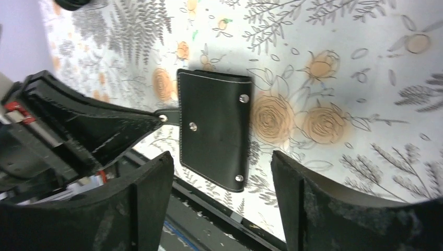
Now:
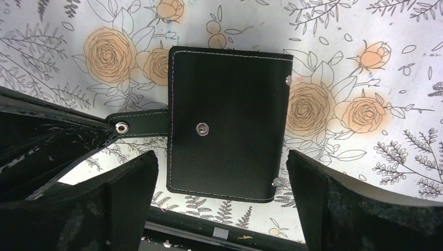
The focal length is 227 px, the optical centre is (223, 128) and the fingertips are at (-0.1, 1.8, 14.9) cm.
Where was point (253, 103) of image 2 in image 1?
[222, 115]
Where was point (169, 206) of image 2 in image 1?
[197, 186]
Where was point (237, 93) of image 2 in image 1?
[212, 107]
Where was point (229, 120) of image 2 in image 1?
[208, 123]
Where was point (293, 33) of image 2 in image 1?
[252, 55]
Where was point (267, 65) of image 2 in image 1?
[225, 85]
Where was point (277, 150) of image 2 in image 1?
[243, 153]
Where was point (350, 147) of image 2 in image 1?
[315, 157]
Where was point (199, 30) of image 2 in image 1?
[197, 62]
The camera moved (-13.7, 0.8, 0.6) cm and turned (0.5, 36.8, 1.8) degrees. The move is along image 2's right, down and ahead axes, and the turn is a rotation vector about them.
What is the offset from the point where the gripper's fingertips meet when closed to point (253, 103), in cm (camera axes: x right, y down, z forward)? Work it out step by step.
Match in image 1: (222, 115)
Lens distortion: small
Corrected for the turn = (222, 115) rotated by (-0.5, -36.8, -1.8) degrees = (51, 117)
Disparity in x = 51 - 253 = -202 px
Pixels from centre = 51 - 223 = -172 px
Depth = (focal length * move right - pixels from centre * move ahead) / disparity = (227 * (-13.7) - (-172) * 0.6) / (-202) = (-3109.9 - (-103.2)) / (-202) = -3006.7 / (-202) = 14.9 cm
Right of the camera = (x - centre x) * depth / focal length = (253 - 223) * 14.9 / 227 = 2.0 cm
Down from the camera = (y - centre y) * depth / focal length = (103 - 128) * 14.9 / 227 = -1.6 cm
Offset = (right, down, depth) - fingertips = (2.0, -1.6, 14.9) - (-0.1, 1.8, 14.9) = (2.1, -3.4, 0.0) cm
If I closed now, would that point be between the fingertips? no
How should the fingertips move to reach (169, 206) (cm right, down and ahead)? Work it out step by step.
Match in image 1: (197, 186)
Lens distortion: small
Corrected for the turn = (197, 186) rotated by (-0.5, -36.8, -1.8) degrees = (12, 214)
Disparity in x = 12 - 169 = -157 px
Pixels from centre = 12 - 223 = -211 px
Depth = (focal length * move right - pixels from centre * move ahead) / disparity = (227 * (-13.7) - (-211) * 0.6) / (-157) = (-3109.9 - (-126.6)) / (-157) = -2983.3 / (-157) = 19.0 cm
Right of the camera = (x - centre x) * depth / focal length = (169 - 223) * 19.0 / 227 = -4.5 cm
Down from the camera = (y - centre y) * depth / focal length = (206 - 128) * 19.0 / 227 = 6.5 cm
Offset = (right, down, depth) - fingertips = (-4.5, 6.5, 19.0) - (-0.1, 1.8, 14.9) = (-4.4, 4.7, 4.1) cm
If I closed now, would that point be between the fingertips? no
